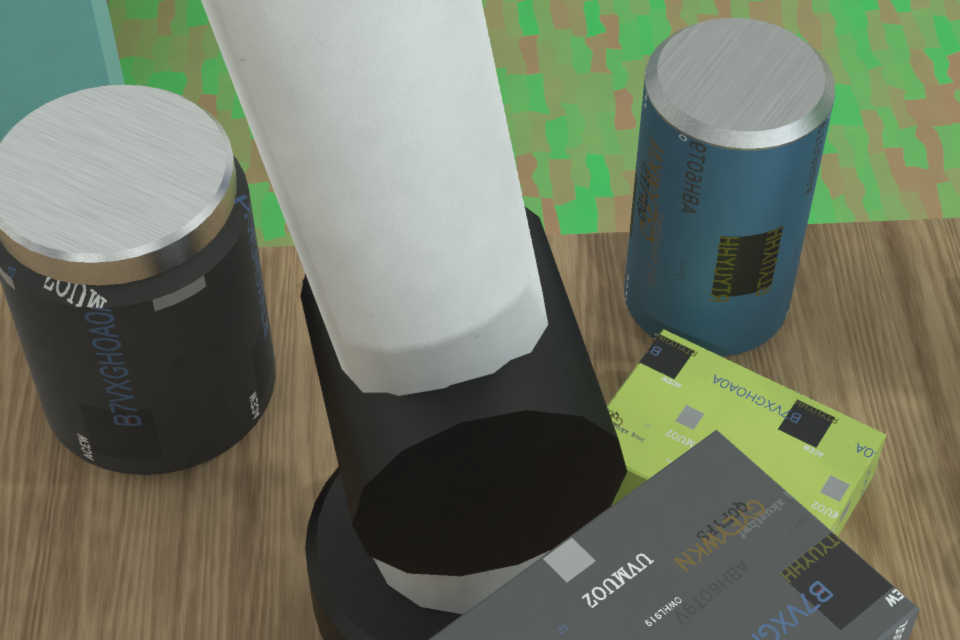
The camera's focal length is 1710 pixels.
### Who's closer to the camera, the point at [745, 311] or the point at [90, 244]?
Of the two, the point at [745, 311] and the point at [90, 244], the one nearest the camera is the point at [90, 244].

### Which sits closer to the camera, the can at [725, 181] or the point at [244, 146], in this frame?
Between the can at [725, 181] and the point at [244, 146], the one more in the foreground is the can at [725, 181].

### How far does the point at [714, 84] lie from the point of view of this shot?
The range from the camera to the point at [714, 84] is 0.589 meters.

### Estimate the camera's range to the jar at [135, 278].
From where the picture was taken, the jar at [135, 278] is about 0.550 meters away.

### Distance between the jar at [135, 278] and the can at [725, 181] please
Measured in 3D, the distance from the jar at [135, 278] to the can at [725, 181] is 0.202 meters.

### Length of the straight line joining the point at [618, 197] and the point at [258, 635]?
The distance of the point at [618, 197] from the point at [258, 635] is about 1.473 meters.

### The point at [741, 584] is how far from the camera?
The camera is separated from the point at [741, 584] by 0.354 meters.

